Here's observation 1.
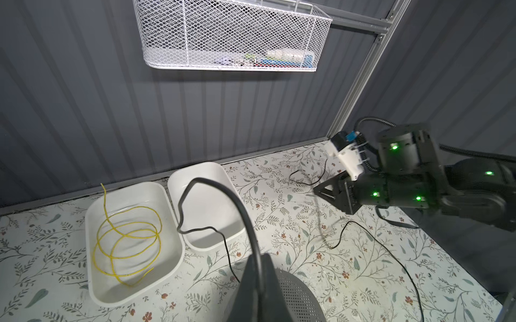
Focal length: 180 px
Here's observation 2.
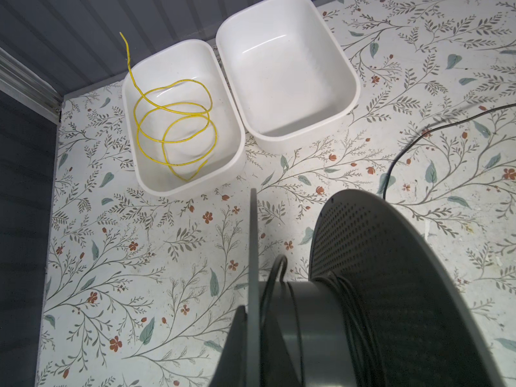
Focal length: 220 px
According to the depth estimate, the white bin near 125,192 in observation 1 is 0.46 m from the camera.
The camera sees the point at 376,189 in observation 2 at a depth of 0.31 m.
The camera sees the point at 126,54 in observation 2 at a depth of 0.46 m.
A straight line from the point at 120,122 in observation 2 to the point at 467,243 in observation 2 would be 0.58 m long.
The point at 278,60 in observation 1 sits 0.43 m from the camera.
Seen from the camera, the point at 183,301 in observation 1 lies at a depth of 0.38 m.
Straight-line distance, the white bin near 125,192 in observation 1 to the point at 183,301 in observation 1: 0.28 m.
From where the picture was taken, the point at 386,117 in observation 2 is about 0.34 m away.
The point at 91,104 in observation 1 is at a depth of 0.41 m.
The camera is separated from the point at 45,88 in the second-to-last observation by 0.36 m.
